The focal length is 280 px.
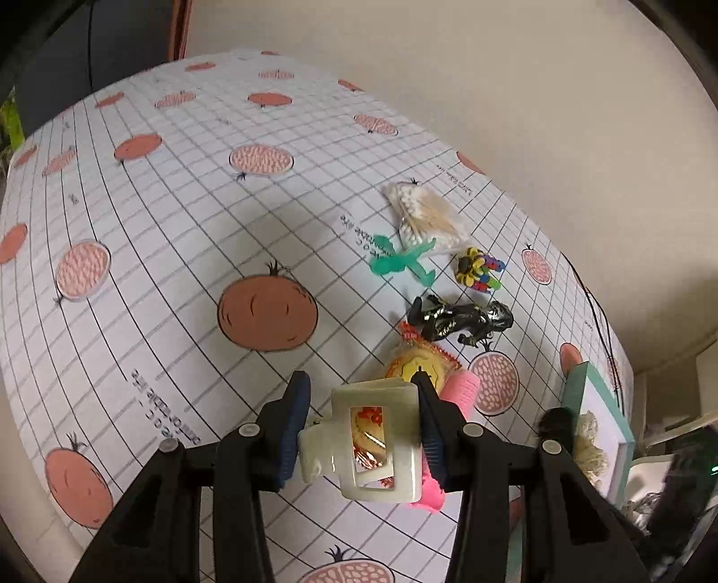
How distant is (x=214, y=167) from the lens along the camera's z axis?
0.720ft

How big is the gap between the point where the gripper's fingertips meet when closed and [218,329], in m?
0.096

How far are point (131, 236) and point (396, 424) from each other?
0.232 meters

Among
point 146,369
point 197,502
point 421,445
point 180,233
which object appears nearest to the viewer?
point 197,502

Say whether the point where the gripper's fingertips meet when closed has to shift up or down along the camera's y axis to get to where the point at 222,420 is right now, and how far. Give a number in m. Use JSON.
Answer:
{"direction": "down", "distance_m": 0.030}

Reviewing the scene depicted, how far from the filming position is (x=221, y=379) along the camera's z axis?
0.481ft

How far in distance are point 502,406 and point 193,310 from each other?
0.788 feet

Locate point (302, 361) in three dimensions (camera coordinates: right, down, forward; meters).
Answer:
(-0.035, 0.034, 0.170)

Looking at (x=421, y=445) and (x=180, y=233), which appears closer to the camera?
(x=421, y=445)

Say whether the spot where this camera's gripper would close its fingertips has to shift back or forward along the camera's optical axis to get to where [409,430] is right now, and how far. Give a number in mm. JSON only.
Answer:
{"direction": "back", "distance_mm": 40}

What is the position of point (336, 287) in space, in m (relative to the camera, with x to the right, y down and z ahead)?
(-0.015, -0.014, 0.202)

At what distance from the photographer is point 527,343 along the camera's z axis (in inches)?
8.69

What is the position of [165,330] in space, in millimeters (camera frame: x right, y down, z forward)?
(-125, 15, 148)

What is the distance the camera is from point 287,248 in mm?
202

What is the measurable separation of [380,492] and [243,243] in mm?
184

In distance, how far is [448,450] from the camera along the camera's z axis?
0.067m

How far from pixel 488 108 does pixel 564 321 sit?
0.383m

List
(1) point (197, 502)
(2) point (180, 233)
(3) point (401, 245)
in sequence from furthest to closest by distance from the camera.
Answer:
1. (3) point (401, 245)
2. (2) point (180, 233)
3. (1) point (197, 502)

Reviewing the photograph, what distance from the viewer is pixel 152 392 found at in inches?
5.04

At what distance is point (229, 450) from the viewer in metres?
0.063

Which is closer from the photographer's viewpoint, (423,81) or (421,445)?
(421,445)

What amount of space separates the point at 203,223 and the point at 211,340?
0.099 metres

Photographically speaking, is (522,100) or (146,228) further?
(522,100)

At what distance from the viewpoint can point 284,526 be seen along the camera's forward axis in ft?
0.399

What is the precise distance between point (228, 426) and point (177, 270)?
4.51 inches

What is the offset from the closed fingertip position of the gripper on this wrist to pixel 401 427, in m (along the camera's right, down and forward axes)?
(0.016, 0.008, -0.039)

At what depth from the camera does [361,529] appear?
0.132 metres
